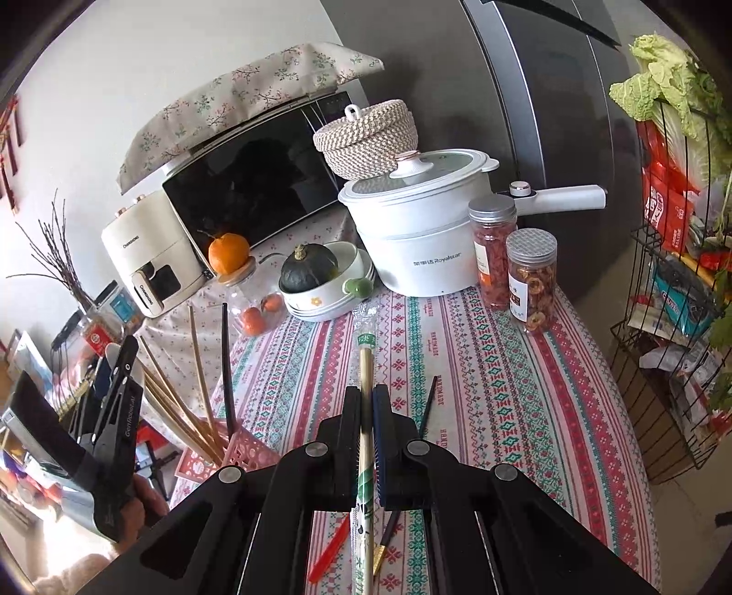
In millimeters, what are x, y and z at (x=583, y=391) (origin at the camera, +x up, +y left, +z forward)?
(-72, -223, 223)

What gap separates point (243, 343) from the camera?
510 millimetres

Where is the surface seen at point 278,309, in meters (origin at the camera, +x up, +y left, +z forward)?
(0.025, 0.180, 0.551)

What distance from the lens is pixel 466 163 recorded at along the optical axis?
1.077 ft

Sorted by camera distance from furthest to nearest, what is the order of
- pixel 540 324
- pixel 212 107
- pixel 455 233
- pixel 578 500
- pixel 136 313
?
1. pixel 136 313
2. pixel 212 107
3. pixel 455 233
4. pixel 540 324
5. pixel 578 500

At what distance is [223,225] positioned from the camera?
0.512 meters

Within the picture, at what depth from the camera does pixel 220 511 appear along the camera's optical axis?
46 millimetres

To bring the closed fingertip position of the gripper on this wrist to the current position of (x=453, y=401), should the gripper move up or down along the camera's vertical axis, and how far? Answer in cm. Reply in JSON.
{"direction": "down", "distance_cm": 4.9}

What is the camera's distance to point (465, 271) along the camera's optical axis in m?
0.369

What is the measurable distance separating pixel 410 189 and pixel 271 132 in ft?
1.229

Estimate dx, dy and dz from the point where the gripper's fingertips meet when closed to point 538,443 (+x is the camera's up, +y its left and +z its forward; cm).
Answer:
(-7.8, -15.9, 8.4)

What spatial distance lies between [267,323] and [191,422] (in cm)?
30.5

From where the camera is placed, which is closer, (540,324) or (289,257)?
(540,324)

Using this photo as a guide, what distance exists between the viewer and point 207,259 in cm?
52.8

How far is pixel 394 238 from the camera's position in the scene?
0.353m

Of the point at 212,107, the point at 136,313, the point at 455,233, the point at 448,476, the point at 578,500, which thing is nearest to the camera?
the point at 448,476

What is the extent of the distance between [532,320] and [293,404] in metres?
0.323

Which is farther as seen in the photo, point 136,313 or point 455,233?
point 136,313

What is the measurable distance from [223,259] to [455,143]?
1.812 ft

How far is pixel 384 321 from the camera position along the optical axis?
0.420m

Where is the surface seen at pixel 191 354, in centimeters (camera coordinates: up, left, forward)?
(-8.6, 47.4, 64.8)

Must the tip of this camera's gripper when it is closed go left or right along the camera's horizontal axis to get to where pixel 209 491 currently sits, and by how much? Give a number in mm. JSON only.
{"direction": "left", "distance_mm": 39}

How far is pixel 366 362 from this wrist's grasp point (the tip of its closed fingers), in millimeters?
18

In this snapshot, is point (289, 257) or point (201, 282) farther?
point (201, 282)

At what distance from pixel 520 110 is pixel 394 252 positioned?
35.4 centimetres

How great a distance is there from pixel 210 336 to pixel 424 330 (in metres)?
0.560

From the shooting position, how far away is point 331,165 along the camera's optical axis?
1.341 feet
